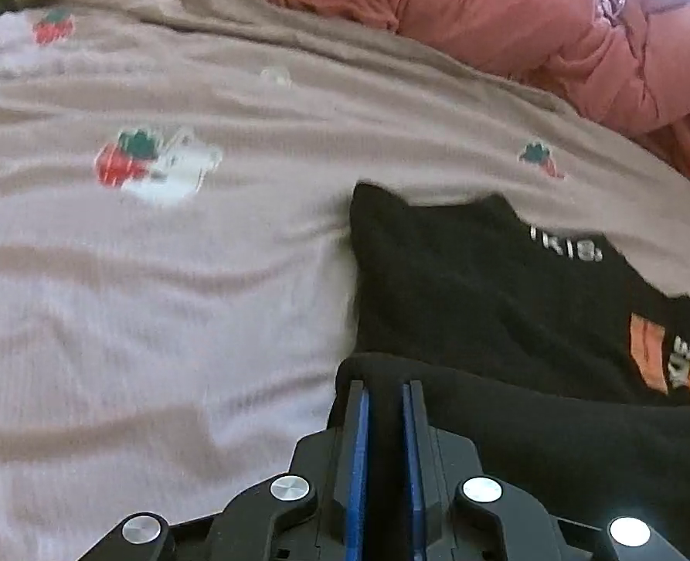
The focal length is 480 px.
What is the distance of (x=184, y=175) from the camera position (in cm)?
33.5

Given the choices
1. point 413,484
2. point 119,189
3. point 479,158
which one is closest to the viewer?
point 413,484

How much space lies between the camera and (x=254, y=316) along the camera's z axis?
27.5 cm

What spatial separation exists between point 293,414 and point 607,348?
240 millimetres

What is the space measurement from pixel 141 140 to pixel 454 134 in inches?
12.49

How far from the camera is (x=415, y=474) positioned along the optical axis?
8.3 centimetres

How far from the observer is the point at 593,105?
1.820 ft

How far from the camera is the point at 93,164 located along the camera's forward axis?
0.31 meters

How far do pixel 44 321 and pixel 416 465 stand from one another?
226 millimetres

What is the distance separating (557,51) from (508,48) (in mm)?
76

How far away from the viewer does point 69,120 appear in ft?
1.06

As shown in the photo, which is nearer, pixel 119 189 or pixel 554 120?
pixel 119 189

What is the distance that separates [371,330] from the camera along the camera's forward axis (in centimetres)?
27.7

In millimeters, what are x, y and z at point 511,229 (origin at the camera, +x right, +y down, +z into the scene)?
(144, -45, 396)

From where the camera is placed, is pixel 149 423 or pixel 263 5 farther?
pixel 263 5

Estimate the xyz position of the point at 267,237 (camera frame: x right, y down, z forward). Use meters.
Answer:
(-0.052, -0.029, 0.319)

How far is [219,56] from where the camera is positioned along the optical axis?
0.46 metres

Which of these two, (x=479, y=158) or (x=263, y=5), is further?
(x=263, y=5)

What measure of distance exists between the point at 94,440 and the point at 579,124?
2.102 feet

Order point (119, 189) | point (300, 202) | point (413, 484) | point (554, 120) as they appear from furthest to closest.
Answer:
point (554, 120), point (300, 202), point (119, 189), point (413, 484)

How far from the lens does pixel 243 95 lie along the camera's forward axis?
41.1 centimetres

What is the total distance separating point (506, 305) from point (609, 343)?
0.320 ft

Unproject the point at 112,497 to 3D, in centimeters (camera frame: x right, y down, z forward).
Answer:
(-10.4, 9.4, 17.6)
